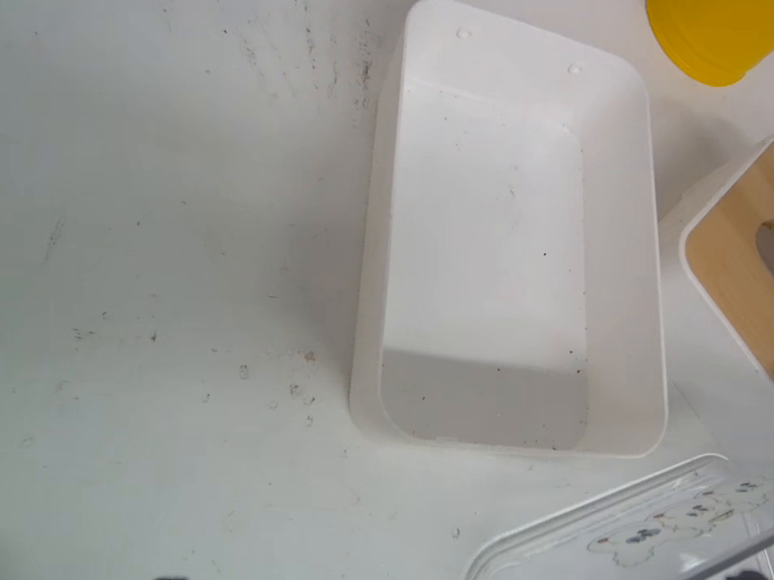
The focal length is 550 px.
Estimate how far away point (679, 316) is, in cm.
31.8
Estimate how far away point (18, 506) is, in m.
0.20
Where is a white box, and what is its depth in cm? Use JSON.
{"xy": [509, 354], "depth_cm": 27.5}
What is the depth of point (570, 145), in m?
0.32
